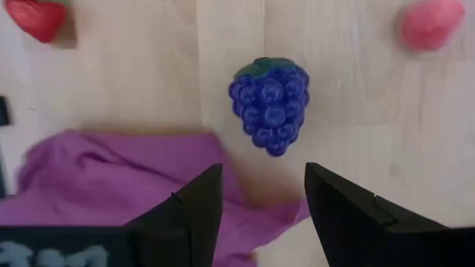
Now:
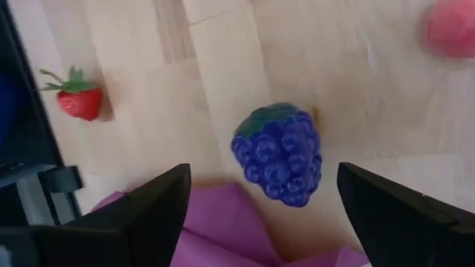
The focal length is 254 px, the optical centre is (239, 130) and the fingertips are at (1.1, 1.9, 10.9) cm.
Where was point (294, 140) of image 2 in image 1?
[295, 88]
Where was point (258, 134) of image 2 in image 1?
[264, 78]
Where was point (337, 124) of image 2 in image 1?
[316, 90]
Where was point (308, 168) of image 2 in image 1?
[297, 118]
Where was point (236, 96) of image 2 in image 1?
[229, 49]
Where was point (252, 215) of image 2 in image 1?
[226, 165]
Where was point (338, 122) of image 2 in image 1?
[318, 89]
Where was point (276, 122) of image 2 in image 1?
[281, 69]
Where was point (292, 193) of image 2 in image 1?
[280, 138]
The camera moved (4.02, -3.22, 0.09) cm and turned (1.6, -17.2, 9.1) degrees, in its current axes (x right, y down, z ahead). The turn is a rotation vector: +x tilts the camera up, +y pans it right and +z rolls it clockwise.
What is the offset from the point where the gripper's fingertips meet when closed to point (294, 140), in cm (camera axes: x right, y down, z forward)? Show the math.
In image 1: (295, 88)
Lens distortion: small
With the camera's turn undone = (295, 88) rotated by (-1.6, 17.2, -9.1) degrees = (374, 75)
Disparity in x = 374 − 294 = 80 px
Pixels from centre = 374 − 239 = 135 px
Depth = (focal length × move right − pixels from centre × move ahead) / disparity = (254 × 4.02 − 135 × 0.09) / 80 = (1021.08 − 12.15) / 80 = 1008.93 / 80 = 12.6 cm
Right of the camera = (x − centre x) × depth / focal length = (294 − 239) × 12.6 / 254 = 2.7 cm
Down from the camera = (y − centre y) × depth / focal length = (140 − 130) × 12.6 / 254 = 0.5 cm
Offset = (right, down, depth) − fingertips = (2.7, 0.5, 12.6) − (1.1, 1.9, 10.9) = (1.6, -1.4, 1.7) cm
If I closed now, would that point be between the fingertips? no
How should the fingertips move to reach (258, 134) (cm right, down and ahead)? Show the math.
In image 1: (264, 78)
Lens distortion: small
With the camera's turn undone = (264, 78) rotated by (-1.6, 17.2, -9.1) degrees = (336, 72)
Disparity in x = 336 − 258 = 78 px
Pixels from centre = 336 − 239 = 97 px
Depth = (focal length × move right − pixels from centre × move ahead) / disparity = (254 × 4.02 − 97 × 0.09) / 78 = (1021.08 − 8.73) / 78 = 1012.35 / 78 = 13.0 cm
Right of the camera = (x − centre x) × depth / focal length = (258 − 239) × 13.0 / 254 = 1.0 cm
Down from the camera = (y − centre y) × depth / focal length = (134 − 130) × 13.0 / 254 = 0.2 cm
Offset = (right, down, depth) − fingertips = (1.0, 0.2, 13.0) − (1.1, 1.9, 10.9) = (-0.1, -1.7, 2.1) cm
If I closed now, would that point be between the fingertips? no
